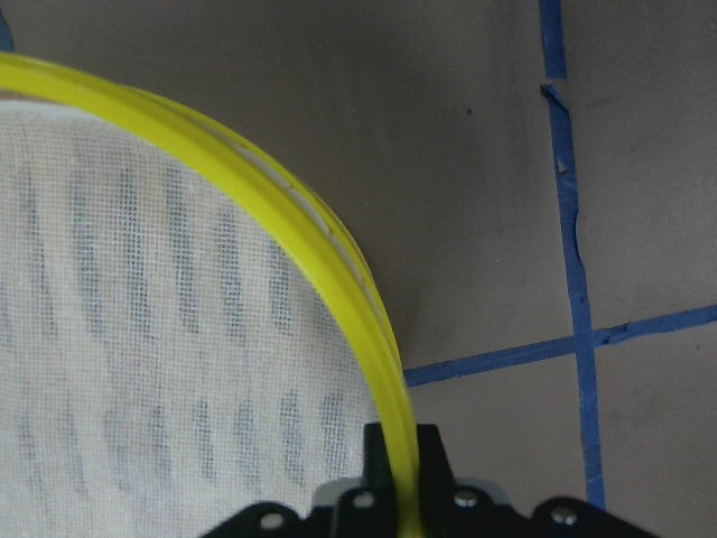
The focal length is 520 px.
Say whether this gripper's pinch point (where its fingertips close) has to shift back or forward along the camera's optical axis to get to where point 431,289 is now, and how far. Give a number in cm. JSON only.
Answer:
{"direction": "forward", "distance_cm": 10.3}

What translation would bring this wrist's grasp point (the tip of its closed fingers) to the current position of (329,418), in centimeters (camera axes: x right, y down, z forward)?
(-2.1, -1.1, 0.4)

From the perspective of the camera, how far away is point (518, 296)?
267 millimetres

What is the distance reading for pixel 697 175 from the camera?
260mm

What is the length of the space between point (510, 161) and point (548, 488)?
0.183m

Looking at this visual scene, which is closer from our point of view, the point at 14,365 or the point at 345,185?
the point at 14,365

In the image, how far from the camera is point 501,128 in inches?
9.75

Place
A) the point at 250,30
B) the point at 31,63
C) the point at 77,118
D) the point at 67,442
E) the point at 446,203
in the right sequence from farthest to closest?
the point at 446,203, the point at 250,30, the point at 67,442, the point at 77,118, the point at 31,63

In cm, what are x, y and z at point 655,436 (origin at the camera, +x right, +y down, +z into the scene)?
(16.5, 9.4, 29.1)

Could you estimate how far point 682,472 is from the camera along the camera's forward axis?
29.8cm

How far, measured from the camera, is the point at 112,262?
154mm

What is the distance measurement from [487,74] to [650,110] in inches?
3.25

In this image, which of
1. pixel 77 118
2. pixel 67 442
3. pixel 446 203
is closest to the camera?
pixel 77 118

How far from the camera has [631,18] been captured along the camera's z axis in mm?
241

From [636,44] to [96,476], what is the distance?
0.940 feet

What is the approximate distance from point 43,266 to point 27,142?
0.117 feet

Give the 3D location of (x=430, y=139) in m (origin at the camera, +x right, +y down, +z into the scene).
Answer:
(0.033, -0.061, 0.246)

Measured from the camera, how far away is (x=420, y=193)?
9.91 inches

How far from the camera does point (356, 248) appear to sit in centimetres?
24.1

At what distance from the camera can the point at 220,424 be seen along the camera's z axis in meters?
0.166

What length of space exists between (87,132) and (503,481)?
264mm

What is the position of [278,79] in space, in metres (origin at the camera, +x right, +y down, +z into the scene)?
(-0.037, -0.086, 0.236)

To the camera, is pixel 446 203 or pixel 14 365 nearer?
pixel 14 365

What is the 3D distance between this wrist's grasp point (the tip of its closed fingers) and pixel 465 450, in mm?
138

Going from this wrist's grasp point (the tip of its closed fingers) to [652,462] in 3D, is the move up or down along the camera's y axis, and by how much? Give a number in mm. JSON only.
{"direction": "down", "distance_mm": 52}

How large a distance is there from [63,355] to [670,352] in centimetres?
28.6
